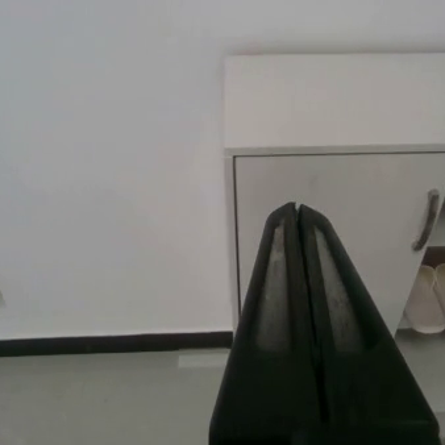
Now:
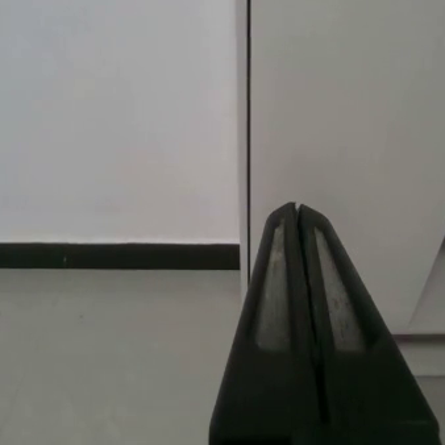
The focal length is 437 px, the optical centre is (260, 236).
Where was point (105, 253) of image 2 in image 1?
[123, 342]
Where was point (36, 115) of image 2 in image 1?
[69, 253]
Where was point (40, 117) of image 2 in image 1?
[72, 255]
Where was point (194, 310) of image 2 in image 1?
[198, 387]
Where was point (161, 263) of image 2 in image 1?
[169, 347]
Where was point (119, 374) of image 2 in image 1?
out of view
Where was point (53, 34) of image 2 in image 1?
[85, 204]
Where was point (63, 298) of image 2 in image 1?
[90, 382]
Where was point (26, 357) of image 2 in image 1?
[65, 438]
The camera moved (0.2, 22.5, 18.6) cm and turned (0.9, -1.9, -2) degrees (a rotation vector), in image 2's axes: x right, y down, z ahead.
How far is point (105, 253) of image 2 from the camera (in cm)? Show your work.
Match in image 1: (123, 342)
Lens distortion: small
Without the rotation = (123, 342) rotated by (-0.9, 1.9, 2) degrees = (135, 344)
Disparity in y = 344 - 253 = 91 px
Pixels from centre = 344 - 236 = 108 px
Depth = (focal length × move down - pixels from centre × move ahead) / disparity = (437 × 22.5 - 108 × 18.6) / 91 = (9832.5 - 2008.8) / 91 = 7823.7 / 91 = 86.0 cm
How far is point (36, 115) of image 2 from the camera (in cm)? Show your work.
Match in image 1: (69, 253)
Lens distortion: small
Without the rotation = (69, 253) rotated by (-0.9, 1.9, 2) degrees = (85, 253)
Disparity in y = 253 - 115 = 138 px
Pixels from centre = 253 - 236 = 17 px
Depth = (focal length × move down - pixels from centre × move ahead) / disparity = (437 × 22.5 - 17 × 18.6) / 138 = (9832.5 - 316.2) / 138 = 9516.3 / 138 = 69.0 cm
